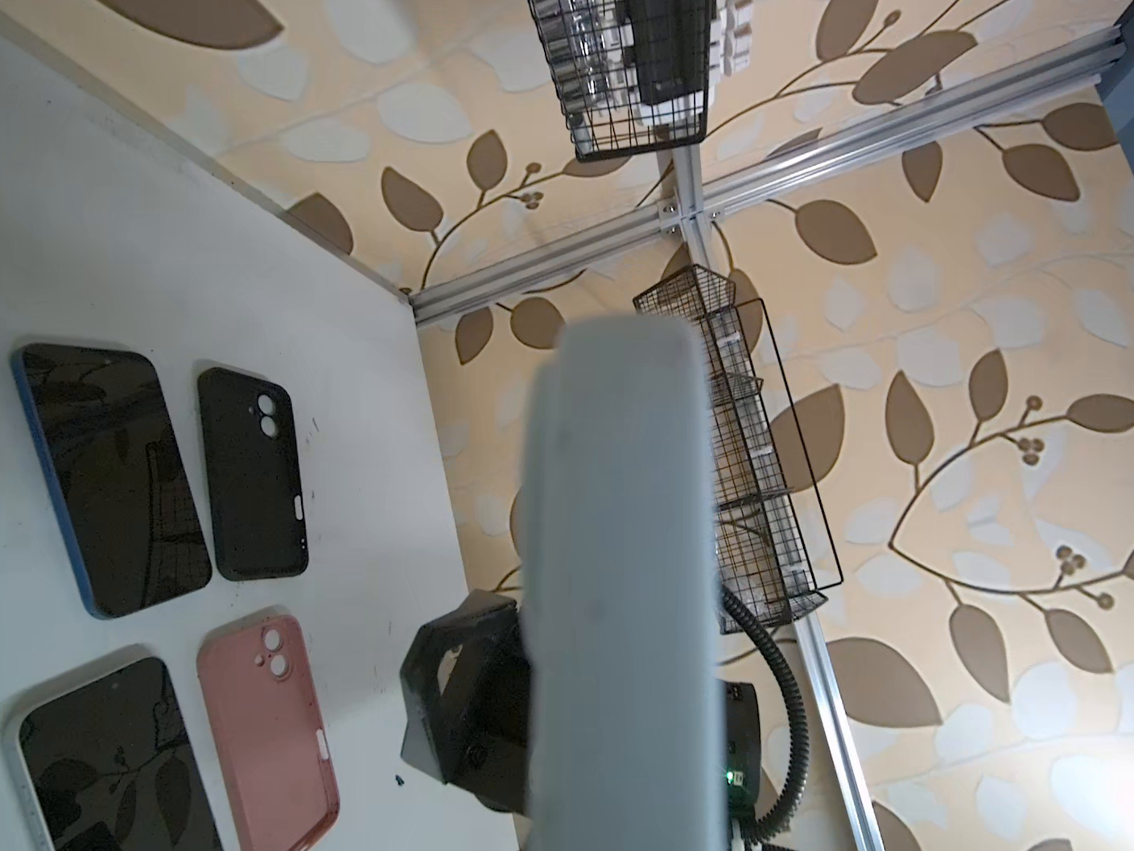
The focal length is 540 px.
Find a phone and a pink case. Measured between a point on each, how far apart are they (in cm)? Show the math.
Phone: pixel (101, 425), depth: about 31.5 cm
Pink case: pixel (266, 723), depth: about 37.1 cm
Gap across the image: about 19.8 cm
Depth gap = 37.1 - 31.5 = 5.6 cm
Straight-line distance = sqrt(gap across the image^2 + depth gap^2) = sqrt(19.8^2 + 5.6^2) = 20.6 cm
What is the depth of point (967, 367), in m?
0.670
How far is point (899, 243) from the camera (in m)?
0.700
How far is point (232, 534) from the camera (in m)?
0.381
